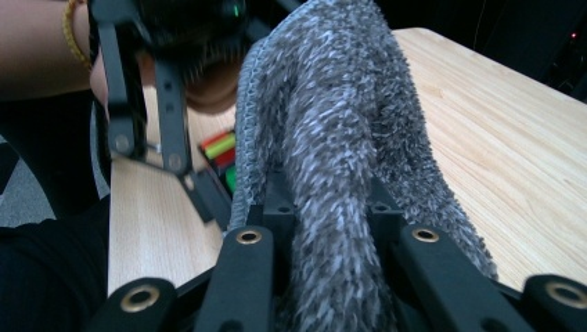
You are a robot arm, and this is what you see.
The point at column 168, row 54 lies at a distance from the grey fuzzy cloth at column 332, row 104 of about 8 cm.
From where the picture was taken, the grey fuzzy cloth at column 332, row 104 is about 9 cm away.
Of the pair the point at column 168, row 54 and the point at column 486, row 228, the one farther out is the point at column 486, row 228.
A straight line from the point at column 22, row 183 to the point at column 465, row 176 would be 137 cm long.
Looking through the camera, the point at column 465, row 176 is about 30 cm away.
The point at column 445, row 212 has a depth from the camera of 11 cm.
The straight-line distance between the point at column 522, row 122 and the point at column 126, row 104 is 44 cm.
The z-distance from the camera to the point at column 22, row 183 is 107 cm.
